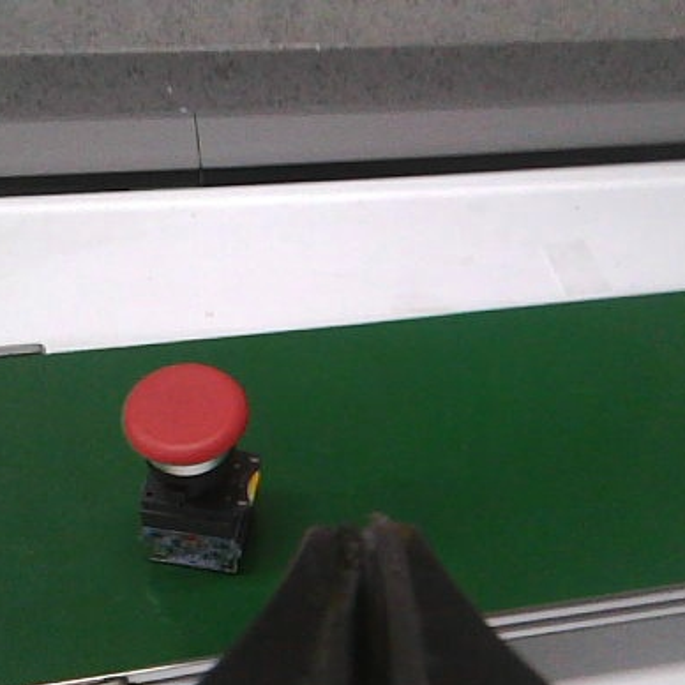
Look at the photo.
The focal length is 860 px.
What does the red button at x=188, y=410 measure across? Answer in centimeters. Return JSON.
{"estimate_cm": 3.8}
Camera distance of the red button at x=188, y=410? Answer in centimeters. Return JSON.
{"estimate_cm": 27.2}
